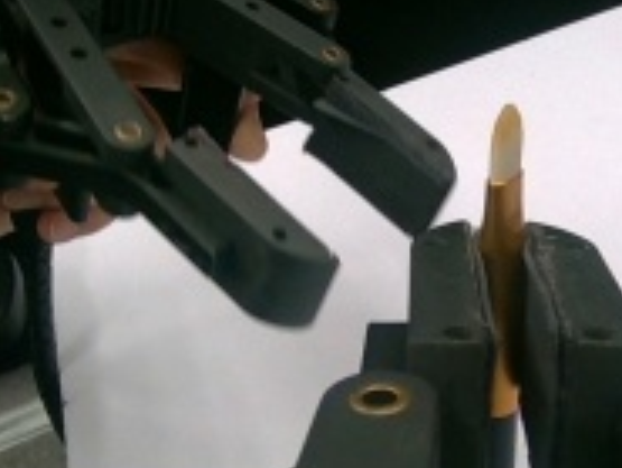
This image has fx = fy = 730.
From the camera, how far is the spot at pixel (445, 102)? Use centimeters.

50.9 centimeters

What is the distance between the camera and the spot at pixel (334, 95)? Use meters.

0.180 meters

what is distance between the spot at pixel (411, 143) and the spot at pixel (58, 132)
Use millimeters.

73 millimeters

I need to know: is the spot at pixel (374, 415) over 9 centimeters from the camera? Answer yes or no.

No

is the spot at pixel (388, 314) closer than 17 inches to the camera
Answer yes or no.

Yes

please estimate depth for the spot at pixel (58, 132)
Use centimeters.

15.4 centimeters

